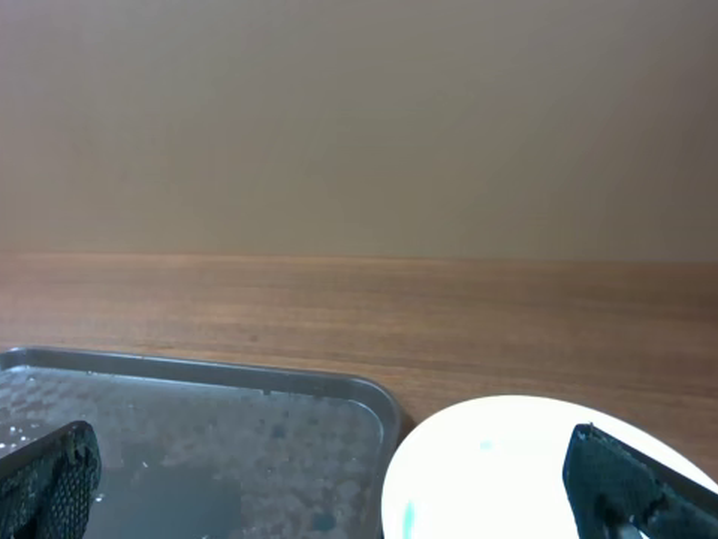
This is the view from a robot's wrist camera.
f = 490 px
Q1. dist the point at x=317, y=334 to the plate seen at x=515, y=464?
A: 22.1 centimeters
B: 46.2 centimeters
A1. A

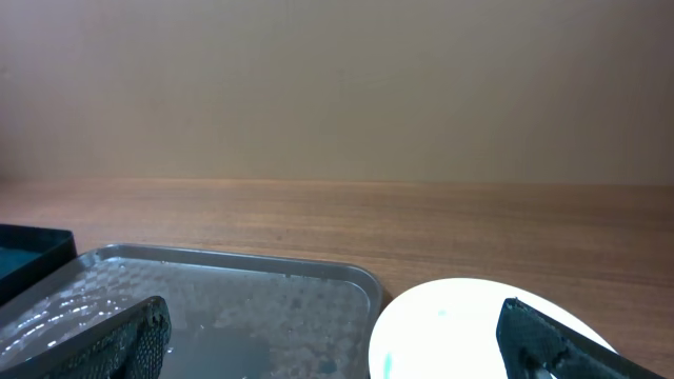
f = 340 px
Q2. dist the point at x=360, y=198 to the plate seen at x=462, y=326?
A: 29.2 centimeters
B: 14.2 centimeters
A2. A

